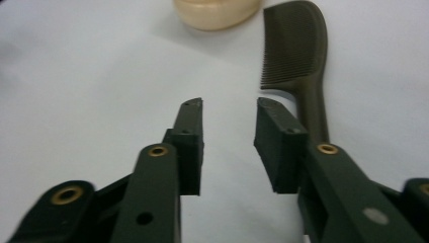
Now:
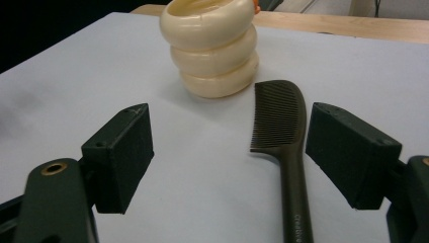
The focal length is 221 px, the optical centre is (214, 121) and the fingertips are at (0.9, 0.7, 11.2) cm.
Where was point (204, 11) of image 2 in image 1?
out of view
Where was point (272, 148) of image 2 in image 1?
[286, 82]
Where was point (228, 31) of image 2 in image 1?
out of view
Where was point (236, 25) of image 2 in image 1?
out of view
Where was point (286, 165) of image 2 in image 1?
[303, 99]
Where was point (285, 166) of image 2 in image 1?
[302, 101]
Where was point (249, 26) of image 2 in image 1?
out of view
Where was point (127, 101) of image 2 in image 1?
[119, 42]
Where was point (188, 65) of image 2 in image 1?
out of view
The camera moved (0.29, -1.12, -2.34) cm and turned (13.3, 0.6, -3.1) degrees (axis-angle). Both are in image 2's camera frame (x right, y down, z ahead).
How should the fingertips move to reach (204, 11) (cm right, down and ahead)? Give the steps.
Match in image 1: out of view, so can't triangulate
Depth ≈ 27.1 cm
Right of the camera ≈ -1.1 cm
Down from the camera ≈ -13.6 cm
From the fingertips = (right, down, depth) − fingertips = (-1.1, -13.6, 27.1) − (0.9, 0.7, 11.2) = (-2.0, -14.3, 15.9) cm
Between the fingers? no
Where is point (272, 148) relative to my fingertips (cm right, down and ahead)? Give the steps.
Match in image 1: (286, 82)
Lens distortion: small
Without the rotation = (286, 82) rotated by (-13.3, -0.6, 3.1) degrees = (283, 138)
Parallax in x = 283 − 272 = 11 px
Pixels from centre = 283 − 214 = 69 px
Depth = (focal length × move right − pixels from centre × move ahead) / parallax = (221 × 0.29 − 69 × (-2.34)) / 11 = (64.09 − (-161.46)) / 11 = 225.55 / 11 = 20.5 cm
Right of the camera = (x − centre x) × depth / focal length = (272 − 214) × 20.5 / 221 = 5.4 cm
Down from the camera = (y − centre y) × depth / focal length = (148 − 121) × 20.5 / 221 = 2.5 cm
From the fingertips = (right, down, depth) − fingertips = (5.4, 2.5, 20.5) − (0.9, 0.7, 11.2) = (4.5, 1.8, 9.3) cm
Between the fingers? no
